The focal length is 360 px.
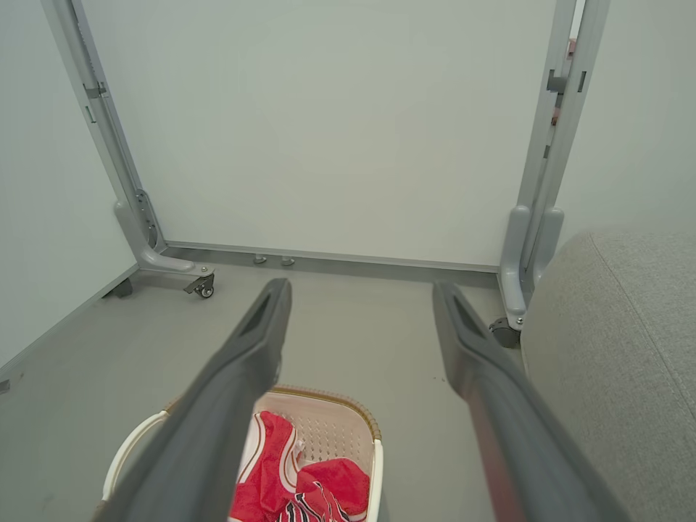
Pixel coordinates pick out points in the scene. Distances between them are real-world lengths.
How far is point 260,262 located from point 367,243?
0.350 meters

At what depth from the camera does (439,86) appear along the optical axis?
2.228 feet

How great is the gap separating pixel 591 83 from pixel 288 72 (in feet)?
1.864

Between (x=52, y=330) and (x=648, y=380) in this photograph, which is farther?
(x=52, y=330)

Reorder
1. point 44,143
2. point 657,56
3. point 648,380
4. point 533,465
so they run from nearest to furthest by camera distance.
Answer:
point 533,465, point 648,380, point 657,56, point 44,143

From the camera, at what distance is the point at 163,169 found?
913 mm

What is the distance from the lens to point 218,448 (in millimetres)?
63

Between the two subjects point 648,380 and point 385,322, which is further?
point 385,322

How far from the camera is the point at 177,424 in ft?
0.208

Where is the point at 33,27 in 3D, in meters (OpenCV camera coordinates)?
(-0.580, -0.432, 0.622)

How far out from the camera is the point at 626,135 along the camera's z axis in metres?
0.644

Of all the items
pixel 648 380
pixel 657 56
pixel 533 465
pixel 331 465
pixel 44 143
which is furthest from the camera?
pixel 44 143

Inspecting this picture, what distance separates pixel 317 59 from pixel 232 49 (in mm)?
182

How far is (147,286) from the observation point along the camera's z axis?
3.248 feet

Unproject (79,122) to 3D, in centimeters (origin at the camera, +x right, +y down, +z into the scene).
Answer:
(-56.7, -29.3, 73.3)

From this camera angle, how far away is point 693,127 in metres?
0.610

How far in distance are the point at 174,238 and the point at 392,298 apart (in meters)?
0.651

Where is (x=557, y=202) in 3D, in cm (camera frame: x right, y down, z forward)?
(43.6, -12.1, 73.7)

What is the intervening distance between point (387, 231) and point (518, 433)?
810mm

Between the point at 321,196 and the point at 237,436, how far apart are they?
807 millimetres

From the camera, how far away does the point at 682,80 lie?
1.904ft

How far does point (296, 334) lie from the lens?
791 millimetres
